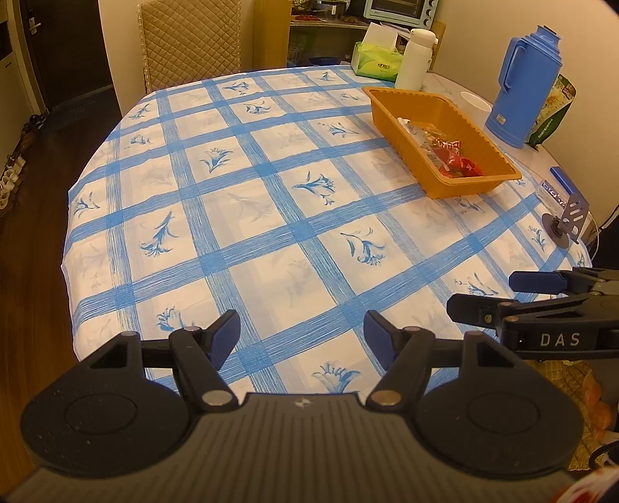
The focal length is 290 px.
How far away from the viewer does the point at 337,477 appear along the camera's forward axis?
38 millimetres

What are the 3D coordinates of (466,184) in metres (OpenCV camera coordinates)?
(0.229, -0.085, 0.349)

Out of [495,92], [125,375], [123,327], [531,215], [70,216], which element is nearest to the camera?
[125,375]

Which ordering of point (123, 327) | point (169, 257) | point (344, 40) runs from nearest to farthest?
1. point (123, 327)
2. point (169, 257)
3. point (344, 40)

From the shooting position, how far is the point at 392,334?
103 mm

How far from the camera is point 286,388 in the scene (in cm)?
24.4

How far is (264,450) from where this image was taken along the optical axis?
44mm

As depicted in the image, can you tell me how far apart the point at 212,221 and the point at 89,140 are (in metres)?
2.06

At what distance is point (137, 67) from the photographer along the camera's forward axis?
101.1 cm

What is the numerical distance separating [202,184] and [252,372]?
25.7cm

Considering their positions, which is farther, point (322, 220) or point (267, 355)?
point (322, 220)

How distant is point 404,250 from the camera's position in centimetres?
34.6

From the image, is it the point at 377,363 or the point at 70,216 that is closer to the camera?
the point at 377,363

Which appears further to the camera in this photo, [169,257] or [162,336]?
[169,257]

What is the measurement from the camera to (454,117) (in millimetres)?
498

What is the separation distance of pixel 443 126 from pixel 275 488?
651 millimetres

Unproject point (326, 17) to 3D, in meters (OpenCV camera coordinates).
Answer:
(0.106, -0.991, 0.969)

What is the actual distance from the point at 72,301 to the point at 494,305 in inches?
16.36

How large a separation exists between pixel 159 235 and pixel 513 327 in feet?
1.17

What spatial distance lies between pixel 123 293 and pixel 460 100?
712 mm

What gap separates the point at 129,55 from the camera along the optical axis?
94.3 cm

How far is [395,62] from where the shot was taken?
2.070 ft

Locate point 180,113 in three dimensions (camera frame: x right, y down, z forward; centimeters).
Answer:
(-23.9, -25.8, 48.6)
